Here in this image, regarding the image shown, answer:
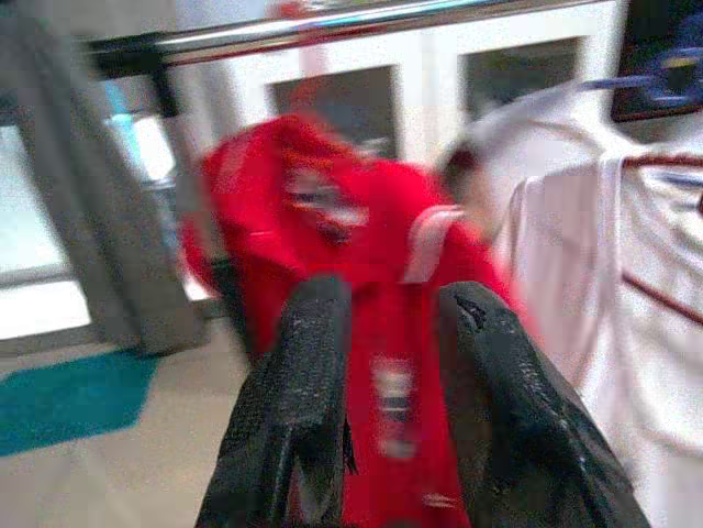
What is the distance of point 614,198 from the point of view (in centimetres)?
41.3

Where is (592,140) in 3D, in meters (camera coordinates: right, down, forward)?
(0.218, -0.116, 0.405)

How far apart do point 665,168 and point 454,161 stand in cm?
20.4

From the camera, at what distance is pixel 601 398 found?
1.611ft

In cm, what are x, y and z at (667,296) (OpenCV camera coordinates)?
(28.9, 2.7, 40.8)

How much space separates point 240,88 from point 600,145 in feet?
2.037

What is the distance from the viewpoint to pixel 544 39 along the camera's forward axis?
805 mm

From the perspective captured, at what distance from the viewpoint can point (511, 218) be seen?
49.2cm

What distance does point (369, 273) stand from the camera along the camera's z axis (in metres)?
0.335

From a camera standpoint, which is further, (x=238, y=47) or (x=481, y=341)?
(x=238, y=47)

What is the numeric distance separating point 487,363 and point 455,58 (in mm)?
857

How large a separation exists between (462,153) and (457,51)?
0.409 metres

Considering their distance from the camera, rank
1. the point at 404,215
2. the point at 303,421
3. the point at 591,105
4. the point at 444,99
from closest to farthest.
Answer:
1. the point at 303,421
2. the point at 404,215
3. the point at 591,105
4. the point at 444,99

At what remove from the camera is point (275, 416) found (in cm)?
5.9

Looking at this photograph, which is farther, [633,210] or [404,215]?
[633,210]

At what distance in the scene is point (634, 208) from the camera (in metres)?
0.405

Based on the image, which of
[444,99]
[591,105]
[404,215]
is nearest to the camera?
[404,215]

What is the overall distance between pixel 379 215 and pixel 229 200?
0.434 feet

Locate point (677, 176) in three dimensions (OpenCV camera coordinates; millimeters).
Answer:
(279, -78, 381)

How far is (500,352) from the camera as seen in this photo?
6.8cm

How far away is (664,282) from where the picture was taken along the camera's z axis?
15.92 inches

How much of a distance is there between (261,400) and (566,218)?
0.455 meters

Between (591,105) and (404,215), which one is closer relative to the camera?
(404,215)
